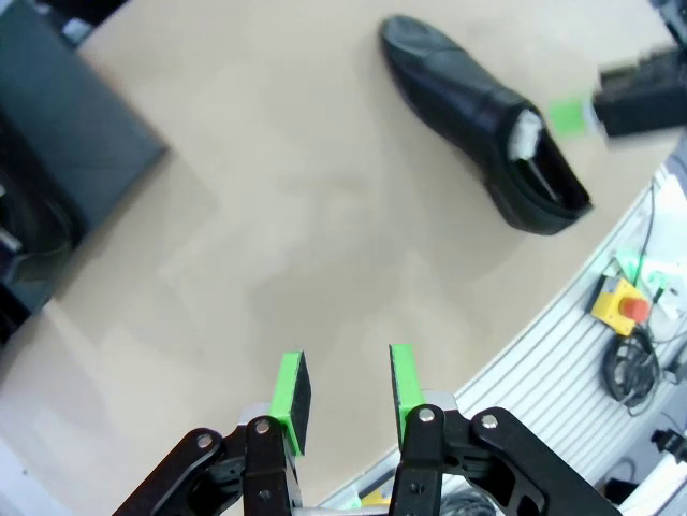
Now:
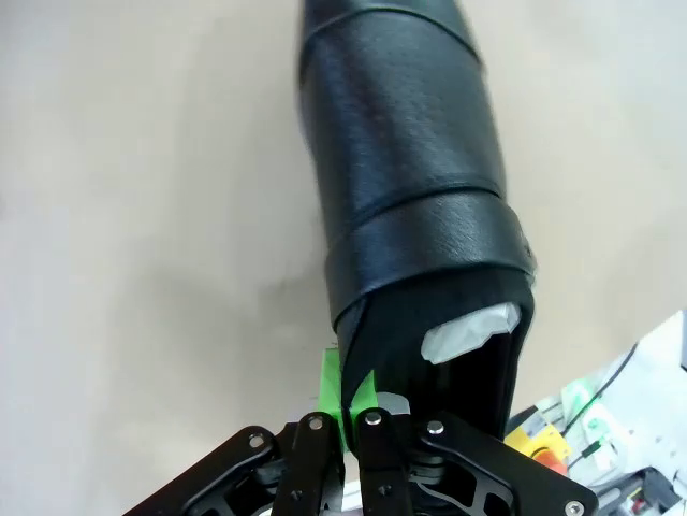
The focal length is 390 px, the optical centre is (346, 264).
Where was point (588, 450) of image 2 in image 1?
[656, 297]
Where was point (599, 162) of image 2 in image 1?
[578, 83]
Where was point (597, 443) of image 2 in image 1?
[660, 289]
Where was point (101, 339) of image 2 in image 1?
[332, 277]
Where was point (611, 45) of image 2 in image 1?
[559, 17]
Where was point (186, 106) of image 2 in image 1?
[363, 106]
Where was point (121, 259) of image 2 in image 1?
[342, 210]
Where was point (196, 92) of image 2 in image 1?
[367, 97]
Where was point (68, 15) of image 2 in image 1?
[247, 62]
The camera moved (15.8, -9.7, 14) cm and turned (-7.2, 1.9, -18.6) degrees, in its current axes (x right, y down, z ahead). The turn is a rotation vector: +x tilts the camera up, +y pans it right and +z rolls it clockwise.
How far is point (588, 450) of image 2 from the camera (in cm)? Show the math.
Match in image 1: (656, 297)
Lens distortion: too large to triangulate
Estimated depth ≈ 42.3 cm
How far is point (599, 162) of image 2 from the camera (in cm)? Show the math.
Match in image 1: (578, 83)
Lens distortion: too large to triangulate
Estimated depth ≈ 23.3 cm
